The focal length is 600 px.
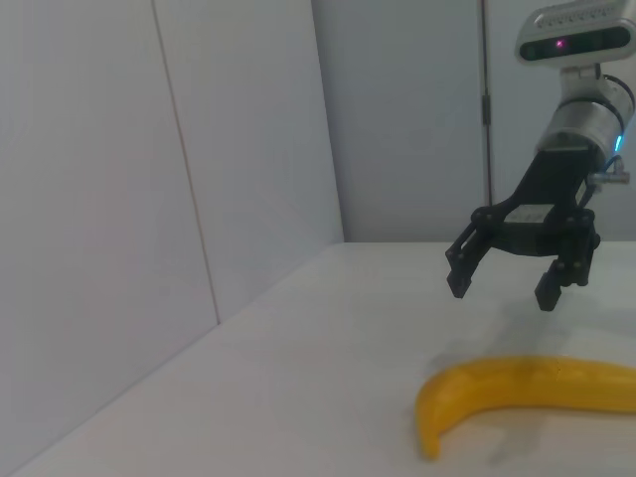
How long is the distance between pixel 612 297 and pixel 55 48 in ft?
1.837

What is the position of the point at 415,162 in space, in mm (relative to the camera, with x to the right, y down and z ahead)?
(152, -115, 879)

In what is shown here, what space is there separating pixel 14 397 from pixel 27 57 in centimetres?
26.3

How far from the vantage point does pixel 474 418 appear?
1.471 feet

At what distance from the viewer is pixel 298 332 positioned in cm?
65.0

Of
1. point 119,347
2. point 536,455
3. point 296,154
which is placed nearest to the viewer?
point 536,455

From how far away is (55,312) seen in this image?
1.639 feet

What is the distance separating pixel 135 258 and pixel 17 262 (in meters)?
0.121

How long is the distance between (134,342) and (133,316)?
0.082 feet

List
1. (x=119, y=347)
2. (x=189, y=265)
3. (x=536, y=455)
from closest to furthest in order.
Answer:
(x=536, y=455)
(x=119, y=347)
(x=189, y=265)

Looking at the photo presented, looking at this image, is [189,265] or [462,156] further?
[462,156]

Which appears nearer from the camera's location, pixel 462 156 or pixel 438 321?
pixel 438 321

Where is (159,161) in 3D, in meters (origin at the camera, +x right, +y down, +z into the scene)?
(-0.150, -0.079, 0.599)

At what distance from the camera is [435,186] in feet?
2.875

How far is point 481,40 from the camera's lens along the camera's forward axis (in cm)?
78.9

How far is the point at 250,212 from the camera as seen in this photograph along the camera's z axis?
0.738 metres

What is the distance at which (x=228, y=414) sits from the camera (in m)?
0.512

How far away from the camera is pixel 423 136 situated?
862 mm

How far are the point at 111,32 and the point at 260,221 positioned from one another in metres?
0.289

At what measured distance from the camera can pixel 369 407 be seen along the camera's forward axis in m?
0.486

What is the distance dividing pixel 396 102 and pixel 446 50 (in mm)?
98

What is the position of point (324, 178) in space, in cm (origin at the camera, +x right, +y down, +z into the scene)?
(2.0, -9.4, 90.3)
